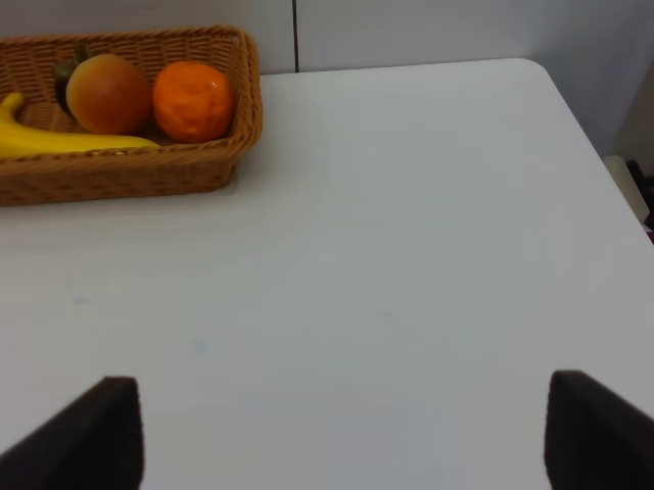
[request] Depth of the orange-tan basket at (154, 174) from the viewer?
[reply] 0.477m
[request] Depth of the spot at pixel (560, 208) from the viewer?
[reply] 0.500m
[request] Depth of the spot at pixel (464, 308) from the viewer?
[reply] 0.431m
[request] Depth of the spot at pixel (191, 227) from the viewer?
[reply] 0.489m
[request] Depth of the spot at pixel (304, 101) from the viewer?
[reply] 0.610m
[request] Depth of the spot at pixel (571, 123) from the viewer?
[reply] 0.578m
